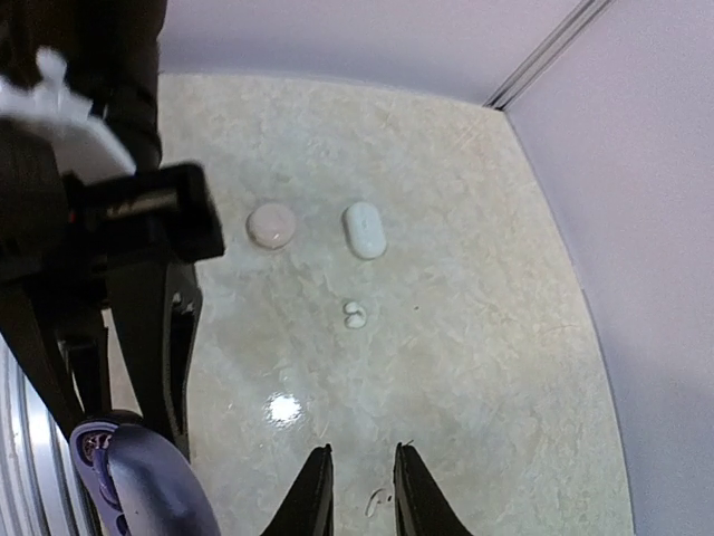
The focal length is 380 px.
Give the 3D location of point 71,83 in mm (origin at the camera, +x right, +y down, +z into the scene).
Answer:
(-120, -77, 115)

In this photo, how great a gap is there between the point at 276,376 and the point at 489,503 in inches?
11.24

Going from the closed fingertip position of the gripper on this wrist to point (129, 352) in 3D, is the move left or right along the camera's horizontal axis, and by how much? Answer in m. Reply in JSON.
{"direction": "left", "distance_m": 0.072}

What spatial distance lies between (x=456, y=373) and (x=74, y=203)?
40.0 cm

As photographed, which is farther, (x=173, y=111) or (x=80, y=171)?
(x=173, y=111)

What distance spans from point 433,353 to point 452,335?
36 millimetres

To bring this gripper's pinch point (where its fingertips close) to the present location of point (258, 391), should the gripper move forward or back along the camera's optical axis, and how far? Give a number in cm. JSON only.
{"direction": "forward", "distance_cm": 23.3}

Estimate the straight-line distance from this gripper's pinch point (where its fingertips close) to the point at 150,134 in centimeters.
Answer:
14.7

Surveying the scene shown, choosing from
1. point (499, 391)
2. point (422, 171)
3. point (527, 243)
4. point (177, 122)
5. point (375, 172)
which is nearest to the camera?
point (177, 122)

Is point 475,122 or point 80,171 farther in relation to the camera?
point 475,122

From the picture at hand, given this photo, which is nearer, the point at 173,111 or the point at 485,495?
the point at 485,495

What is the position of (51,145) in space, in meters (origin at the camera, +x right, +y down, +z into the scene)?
(-0.069, -0.027, 0.063)

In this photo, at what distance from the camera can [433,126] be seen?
567 mm

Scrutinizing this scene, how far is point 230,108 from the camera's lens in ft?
1.41

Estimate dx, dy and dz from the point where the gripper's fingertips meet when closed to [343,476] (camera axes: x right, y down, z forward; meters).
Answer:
(-0.016, 0.145, 0.230)

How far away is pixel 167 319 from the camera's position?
0.11 meters

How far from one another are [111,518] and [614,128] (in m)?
0.71

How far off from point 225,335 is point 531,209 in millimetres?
510

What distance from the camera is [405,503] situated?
0.07 meters

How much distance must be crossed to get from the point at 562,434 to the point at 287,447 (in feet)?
1.24

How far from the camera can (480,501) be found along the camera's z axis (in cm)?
36.2

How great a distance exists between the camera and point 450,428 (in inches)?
15.10

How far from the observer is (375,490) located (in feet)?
1.07

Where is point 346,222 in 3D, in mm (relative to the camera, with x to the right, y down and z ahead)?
(-13, -49, 425)

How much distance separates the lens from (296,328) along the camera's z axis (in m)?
0.36

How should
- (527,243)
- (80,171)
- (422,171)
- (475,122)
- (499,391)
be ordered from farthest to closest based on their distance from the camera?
(475,122)
(527,243)
(422,171)
(499,391)
(80,171)

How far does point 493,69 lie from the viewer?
2.079ft
